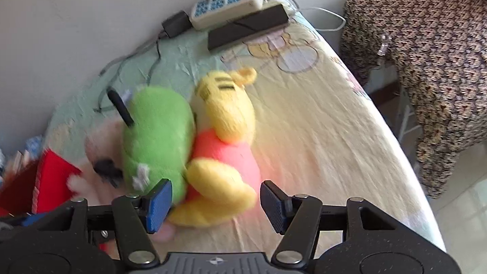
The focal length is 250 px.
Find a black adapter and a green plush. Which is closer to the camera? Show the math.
Black adapter: pixel (176, 23), depth ≈ 56.8 cm
Green plush: pixel (156, 133), depth ≈ 21.3 cm
Depths: 21.3 < 56.8
Closer: green plush
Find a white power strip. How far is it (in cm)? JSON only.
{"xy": [226, 4], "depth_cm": 50.1}
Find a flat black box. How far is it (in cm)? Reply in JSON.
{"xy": [247, 26], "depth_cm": 46.4}
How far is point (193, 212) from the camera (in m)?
0.25
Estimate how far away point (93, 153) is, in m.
0.27
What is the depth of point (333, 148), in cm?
26.5
